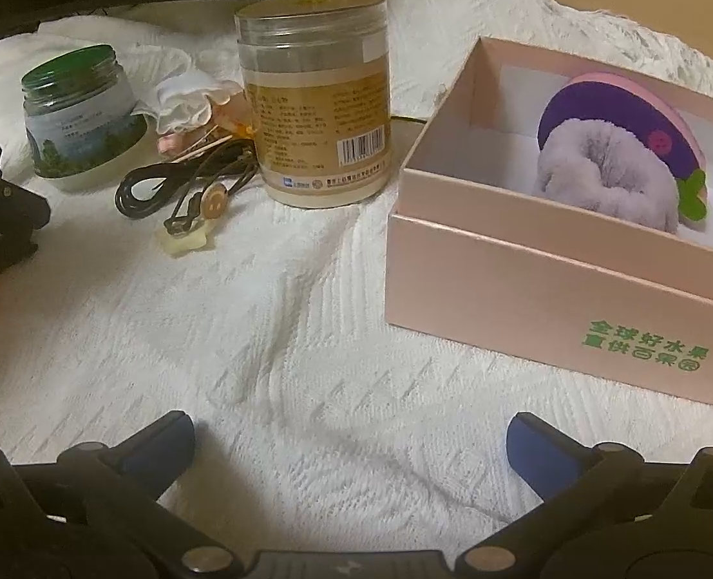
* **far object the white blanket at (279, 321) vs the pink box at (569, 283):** the white blanket
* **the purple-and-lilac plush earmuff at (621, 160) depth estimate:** 0.182 m
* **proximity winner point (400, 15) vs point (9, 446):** point (9, 446)
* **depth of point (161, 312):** 0.211 m
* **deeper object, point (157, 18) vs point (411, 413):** point (157, 18)
